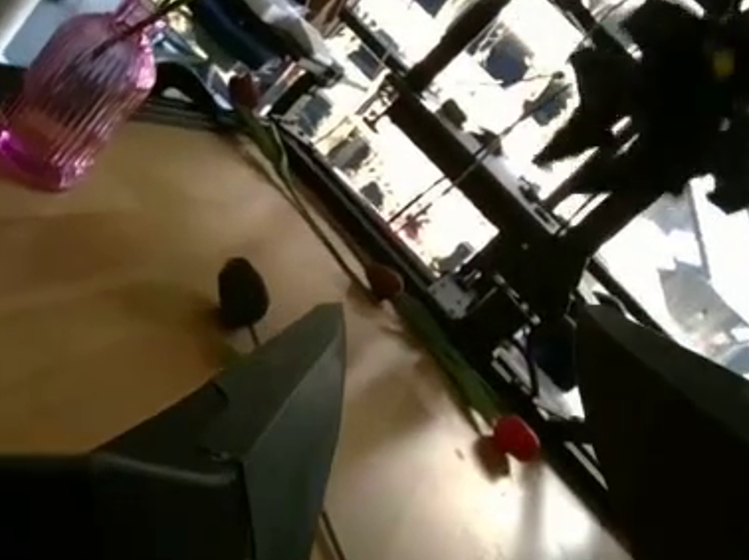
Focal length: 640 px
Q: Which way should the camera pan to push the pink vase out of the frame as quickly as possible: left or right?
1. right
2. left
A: 1
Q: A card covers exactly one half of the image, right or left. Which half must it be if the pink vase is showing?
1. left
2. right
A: 2
